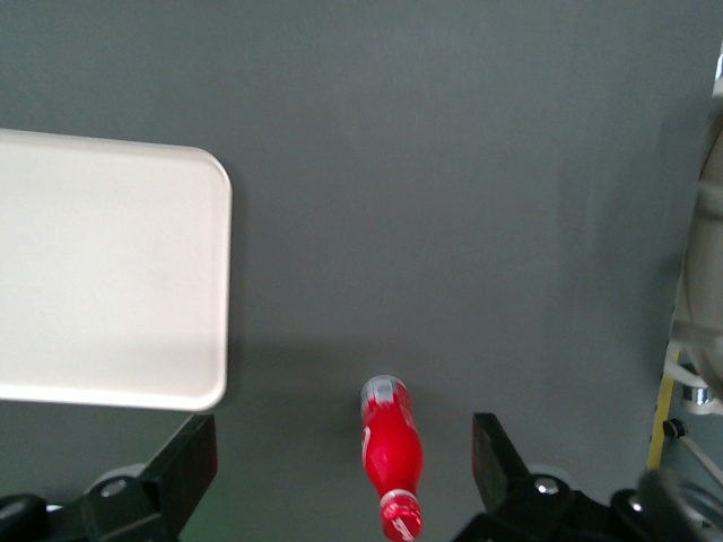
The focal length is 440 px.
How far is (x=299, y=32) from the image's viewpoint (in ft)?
1.301

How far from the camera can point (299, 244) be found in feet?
1.432

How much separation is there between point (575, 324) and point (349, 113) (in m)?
0.326

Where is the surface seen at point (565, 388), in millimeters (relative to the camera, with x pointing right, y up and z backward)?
(224, -132, -487)

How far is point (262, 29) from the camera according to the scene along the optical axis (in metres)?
0.394

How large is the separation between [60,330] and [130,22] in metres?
0.304

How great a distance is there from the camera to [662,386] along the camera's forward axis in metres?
0.496

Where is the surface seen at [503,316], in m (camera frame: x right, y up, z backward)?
(0.146, -0.048, -0.465)

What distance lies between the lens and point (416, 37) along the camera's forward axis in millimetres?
404

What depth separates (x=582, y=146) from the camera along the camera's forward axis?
1.422 ft

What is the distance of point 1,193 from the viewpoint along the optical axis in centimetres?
40.7

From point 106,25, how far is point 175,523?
435 mm

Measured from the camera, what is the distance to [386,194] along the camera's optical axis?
0.431 m

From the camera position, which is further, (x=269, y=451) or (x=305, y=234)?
(x=269, y=451)

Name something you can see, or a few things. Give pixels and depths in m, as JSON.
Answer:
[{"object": "beige rectangular tray", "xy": [102, 282], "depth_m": 0.430}]

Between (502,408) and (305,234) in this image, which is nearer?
(305,234)

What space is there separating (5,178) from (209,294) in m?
0.214

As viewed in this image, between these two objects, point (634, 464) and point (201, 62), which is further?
point (634, 464)
